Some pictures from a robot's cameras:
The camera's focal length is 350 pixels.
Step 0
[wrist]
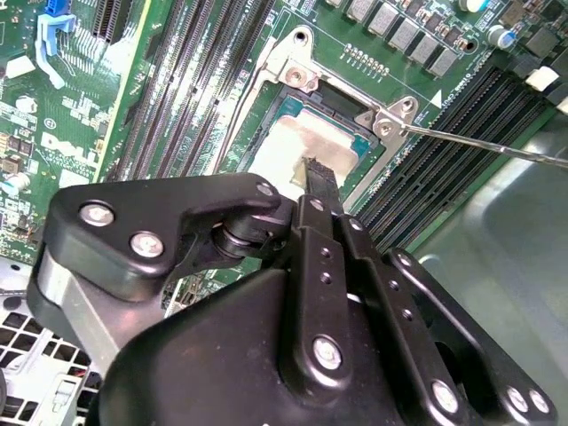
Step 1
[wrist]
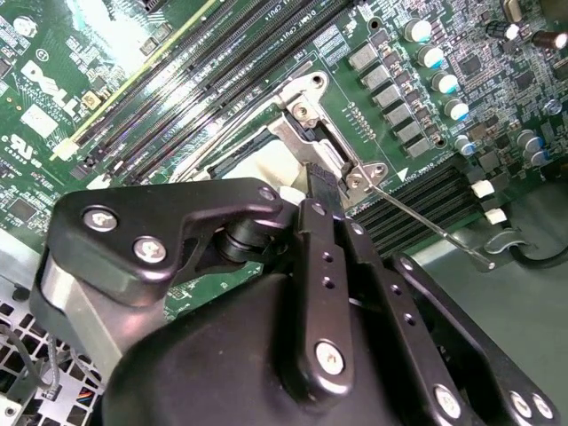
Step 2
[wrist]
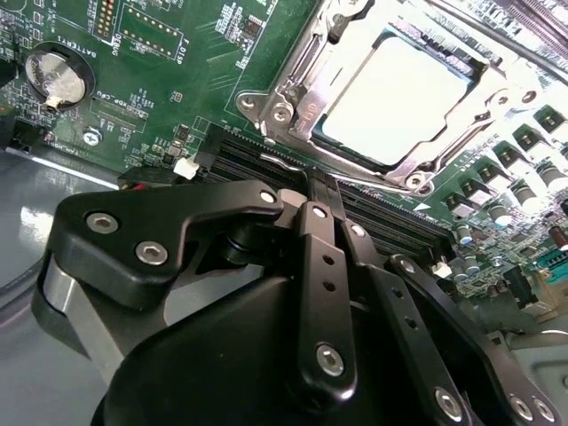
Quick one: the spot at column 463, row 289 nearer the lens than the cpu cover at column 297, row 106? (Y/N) N.
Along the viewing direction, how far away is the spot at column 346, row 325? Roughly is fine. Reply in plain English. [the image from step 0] The spot at column 346, row 325 lies at roughly 7 cm from the camera.
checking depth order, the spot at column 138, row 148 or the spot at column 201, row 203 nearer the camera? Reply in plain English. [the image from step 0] Out of the spot at column 138, row 148 and the spot at column 201, row 203, closest to the camera is the spot at column 201, row 203.
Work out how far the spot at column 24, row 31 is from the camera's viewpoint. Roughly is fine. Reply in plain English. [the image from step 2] From the look of it, the spot at column 24, row 31 is 12 cm from the camera.
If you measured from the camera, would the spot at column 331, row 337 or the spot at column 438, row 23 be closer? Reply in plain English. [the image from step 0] Of the spot at column 331, row 337 and the spot at column 438, row 23, the camera is closer to the spot at column 331, row 337.
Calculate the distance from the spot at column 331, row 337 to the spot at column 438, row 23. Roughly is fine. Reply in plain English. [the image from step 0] The segment joining the spot at column 331, row 337 and the spot at column 438, row 23 has a length of 13 cm.
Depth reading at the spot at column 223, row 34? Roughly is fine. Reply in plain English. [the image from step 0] Seen from the camera, the spot at column 223, row 34 lies at a depth of 14 cm.
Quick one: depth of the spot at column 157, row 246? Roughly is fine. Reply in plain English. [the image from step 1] Looking through the camera, the spot at column 157, row 246 is about 7 cm away.
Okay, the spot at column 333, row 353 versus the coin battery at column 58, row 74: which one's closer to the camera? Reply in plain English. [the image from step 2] Between the spot at column 333, row 353 and the coin battery at column 58, row 74, the one more in the foreground is the spot at column 333, row 353.
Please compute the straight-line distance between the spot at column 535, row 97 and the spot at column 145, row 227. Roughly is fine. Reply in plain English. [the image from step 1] The spot at column 535, row 97 and the spot at column 145, row 227 sit about 18 cm from each other.
